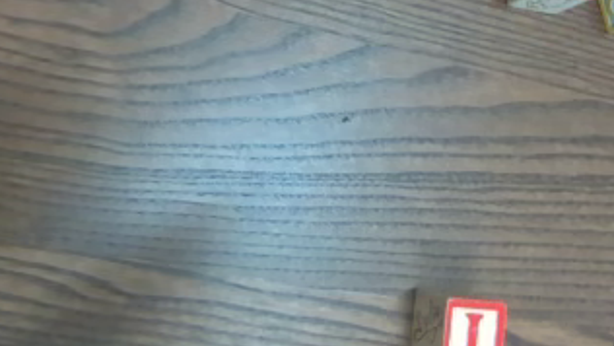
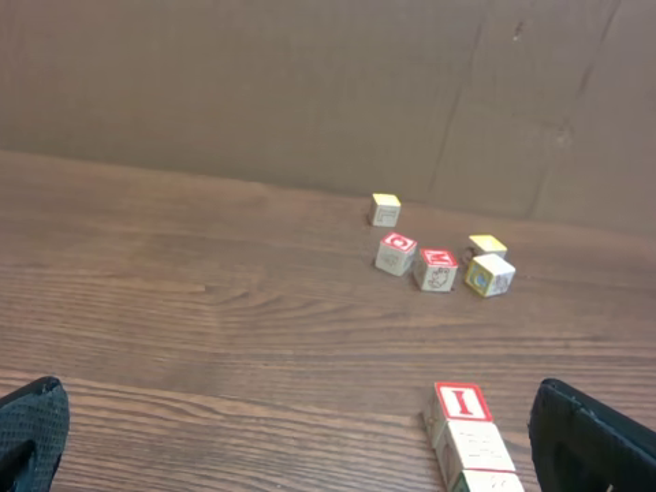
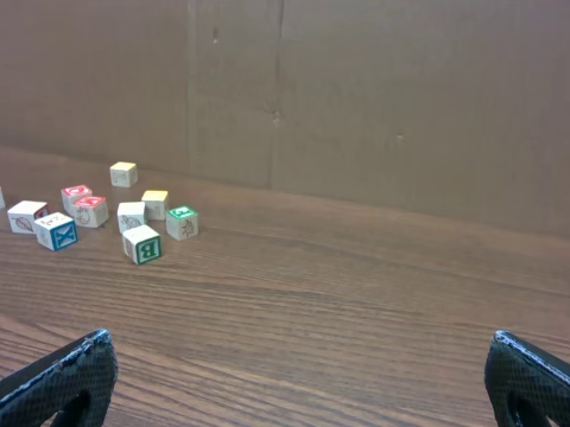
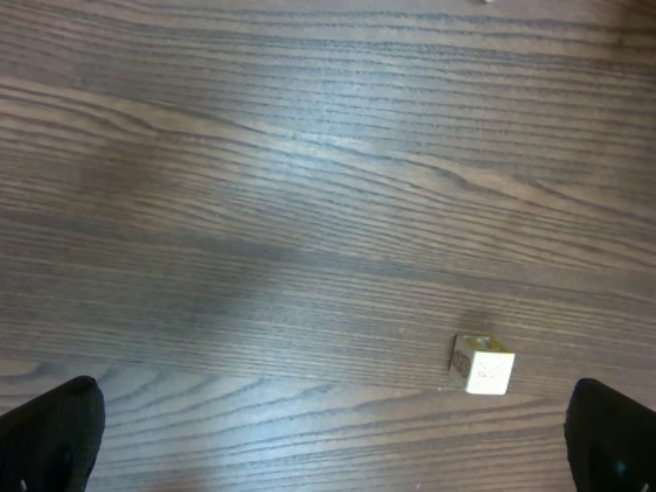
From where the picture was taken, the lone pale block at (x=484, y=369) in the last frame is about 30cm away.
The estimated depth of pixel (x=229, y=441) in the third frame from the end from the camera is 27cm.
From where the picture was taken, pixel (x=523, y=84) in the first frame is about 33cm away.
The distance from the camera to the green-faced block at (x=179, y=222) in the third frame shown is 47cm.
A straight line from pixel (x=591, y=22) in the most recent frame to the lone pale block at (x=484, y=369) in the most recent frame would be 24cm long.
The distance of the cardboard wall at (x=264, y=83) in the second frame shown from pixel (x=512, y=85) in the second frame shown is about 31cm.
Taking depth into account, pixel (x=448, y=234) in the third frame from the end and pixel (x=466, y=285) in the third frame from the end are 11cm apart.
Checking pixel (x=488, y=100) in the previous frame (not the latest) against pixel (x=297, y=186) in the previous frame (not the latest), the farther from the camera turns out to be pixel (x=297, y=186) in the previous frame (not the latest).
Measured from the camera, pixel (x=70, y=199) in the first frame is 27cm away.
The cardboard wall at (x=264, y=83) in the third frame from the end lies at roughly 56cm from the camera.
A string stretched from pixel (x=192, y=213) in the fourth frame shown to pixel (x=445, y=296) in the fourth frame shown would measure 18cm.
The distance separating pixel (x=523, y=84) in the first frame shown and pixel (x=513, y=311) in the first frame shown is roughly 12cm.
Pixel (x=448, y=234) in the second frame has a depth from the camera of 56cm.
